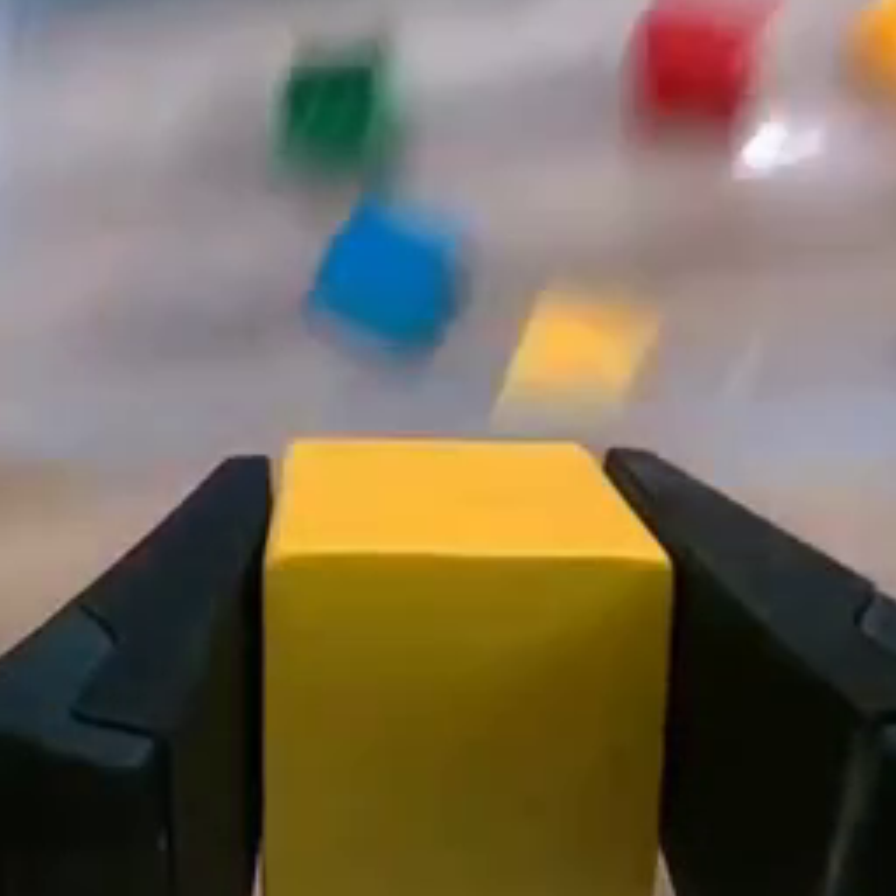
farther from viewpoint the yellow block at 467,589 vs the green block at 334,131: green block
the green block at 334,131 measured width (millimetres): 34
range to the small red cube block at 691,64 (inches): 12.1
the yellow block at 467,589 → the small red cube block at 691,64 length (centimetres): 25.6
